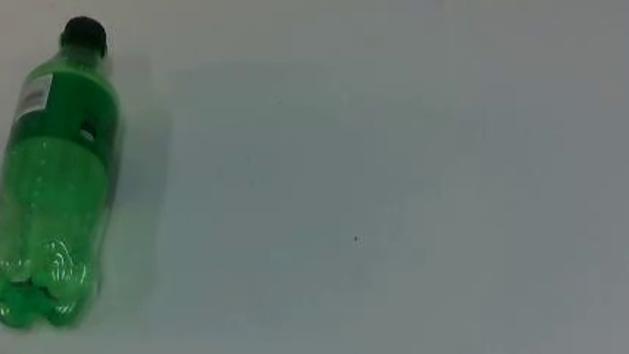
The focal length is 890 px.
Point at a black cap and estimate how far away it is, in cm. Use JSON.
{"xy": [81, 31], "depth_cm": 59.8}
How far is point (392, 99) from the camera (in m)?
0.609
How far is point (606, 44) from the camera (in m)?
0.638
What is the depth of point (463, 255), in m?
0.517
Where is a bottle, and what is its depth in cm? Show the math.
Location: (36, 270)
Endpoints: (3, 162), (110, 184)
Size in the image = √((110 - 3)² + (184 - 162)²) = 109 px
Real size ≈ 6.0 cm
Distance from the camera = focal length · real size / size in the image = 890 · 6.0 / 109 = 49.0 cm
